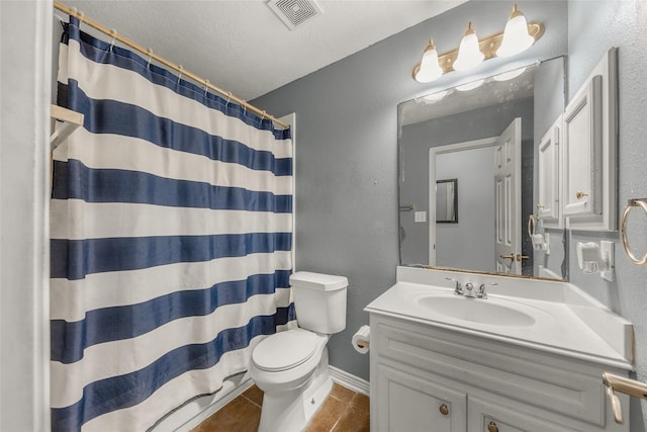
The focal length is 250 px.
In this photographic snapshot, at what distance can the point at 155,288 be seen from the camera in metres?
1.18

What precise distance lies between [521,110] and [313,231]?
1378 mm

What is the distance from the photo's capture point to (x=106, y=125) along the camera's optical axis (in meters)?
1.06

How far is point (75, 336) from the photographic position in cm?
92

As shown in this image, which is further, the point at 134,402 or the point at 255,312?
the point at 255,312

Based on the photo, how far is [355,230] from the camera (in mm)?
1669

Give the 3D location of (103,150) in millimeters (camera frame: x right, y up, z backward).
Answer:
(-942, 281, -1056)

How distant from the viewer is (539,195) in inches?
44.8

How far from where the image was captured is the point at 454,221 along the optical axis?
1388 mm

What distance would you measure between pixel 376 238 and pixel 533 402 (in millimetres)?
978

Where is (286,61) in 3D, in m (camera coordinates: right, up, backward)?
(-0.26, 1.09, -1.74)

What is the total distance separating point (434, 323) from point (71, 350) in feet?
4.45

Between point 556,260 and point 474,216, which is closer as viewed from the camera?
point 556,260

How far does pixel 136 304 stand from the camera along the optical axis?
111cm

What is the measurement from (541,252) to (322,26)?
167cm

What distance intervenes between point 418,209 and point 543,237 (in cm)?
58

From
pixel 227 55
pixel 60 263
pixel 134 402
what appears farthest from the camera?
pixel 227 55

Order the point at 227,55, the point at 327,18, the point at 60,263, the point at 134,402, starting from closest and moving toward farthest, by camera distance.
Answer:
the point at 60,263
the point at 134,402
the point at 327,18
the point at 227,55

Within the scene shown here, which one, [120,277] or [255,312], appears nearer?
[120,277]

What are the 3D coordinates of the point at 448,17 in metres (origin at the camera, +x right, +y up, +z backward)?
(0.68, 1.08, -1.34)

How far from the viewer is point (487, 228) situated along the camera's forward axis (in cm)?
131

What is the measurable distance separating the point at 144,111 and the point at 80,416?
1283mm

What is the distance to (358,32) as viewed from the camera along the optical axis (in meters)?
1.50
